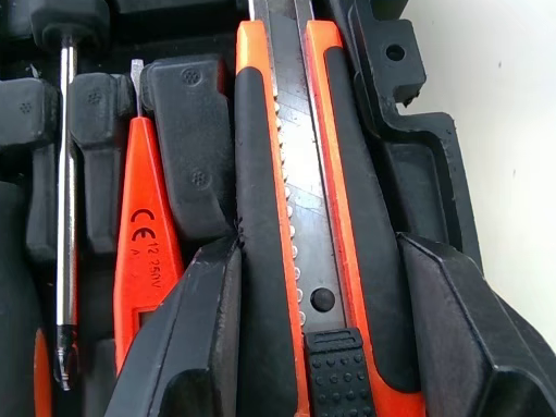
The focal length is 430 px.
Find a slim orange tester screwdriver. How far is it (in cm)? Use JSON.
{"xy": [149, 257], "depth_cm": 9.7}
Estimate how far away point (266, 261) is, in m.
0.087
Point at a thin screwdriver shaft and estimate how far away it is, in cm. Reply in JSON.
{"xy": [66, 249], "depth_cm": 10.2}
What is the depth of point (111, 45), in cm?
12.5
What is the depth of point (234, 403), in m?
0.074
